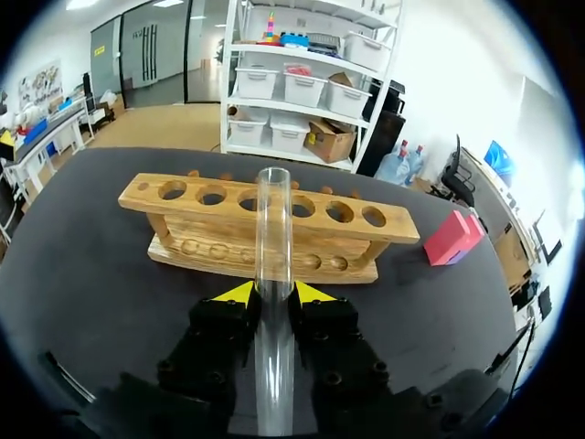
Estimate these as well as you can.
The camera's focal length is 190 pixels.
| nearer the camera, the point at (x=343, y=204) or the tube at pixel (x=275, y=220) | the tube at pixel (x=275, y=220) |
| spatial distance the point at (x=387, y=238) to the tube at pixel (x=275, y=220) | 87mm |
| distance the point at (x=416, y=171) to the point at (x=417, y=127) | 527mm |
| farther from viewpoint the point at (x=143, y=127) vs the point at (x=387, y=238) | the point at (x=143, y=127) |
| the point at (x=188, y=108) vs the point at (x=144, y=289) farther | the point at (x=188, y=108) |
